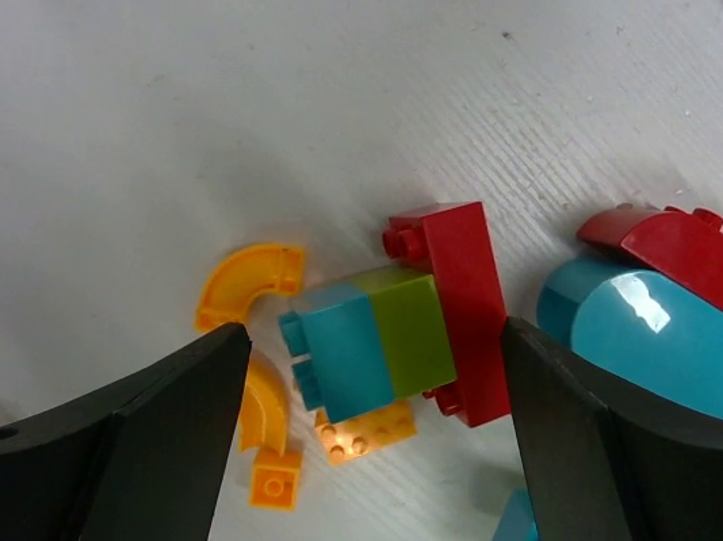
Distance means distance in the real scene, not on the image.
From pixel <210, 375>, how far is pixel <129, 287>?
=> Estimated: 7.4 cm.
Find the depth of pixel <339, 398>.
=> Somewhere near 14.9 cm.
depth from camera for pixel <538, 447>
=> I'd estimate 11.3 cm.
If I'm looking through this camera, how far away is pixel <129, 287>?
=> Looks like 18.1 cm.
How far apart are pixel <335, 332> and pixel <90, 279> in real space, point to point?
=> 9.0 cm or so.
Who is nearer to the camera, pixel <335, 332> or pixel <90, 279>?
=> Pixel <335, 332>, by the look of it.
